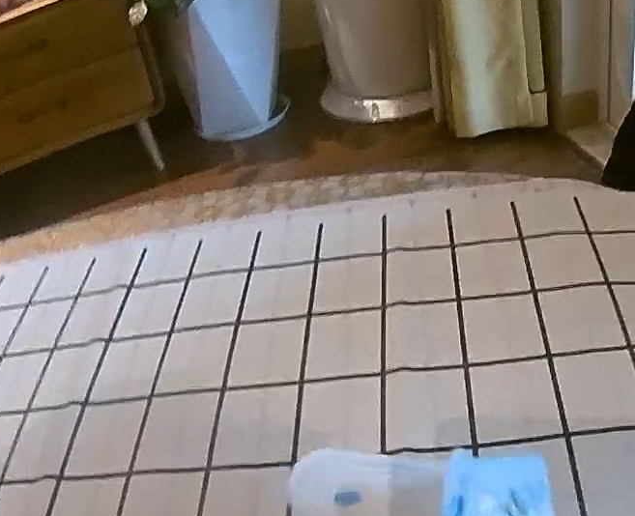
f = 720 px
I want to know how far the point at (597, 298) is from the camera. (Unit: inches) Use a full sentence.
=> The point at (597, 298) lies at roughly 13.0 in from the camera.
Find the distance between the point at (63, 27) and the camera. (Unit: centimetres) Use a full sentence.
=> The distance from the camera to the point at (63, 27) is 143.8 cm.
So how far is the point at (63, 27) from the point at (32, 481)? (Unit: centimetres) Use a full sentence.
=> The distance separating the point at (63, 27) and the point at (32, 481) is roughly 134.7 cm.
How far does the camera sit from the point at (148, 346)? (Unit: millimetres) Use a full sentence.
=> In camera coordinates, the point at (148, 346) has a depth of 371 mm.
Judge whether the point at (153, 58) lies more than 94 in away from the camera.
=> Nope
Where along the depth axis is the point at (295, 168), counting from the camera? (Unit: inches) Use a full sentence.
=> Relative to the camera, the point at (295, 168) sits at a depth of 61.3 in.
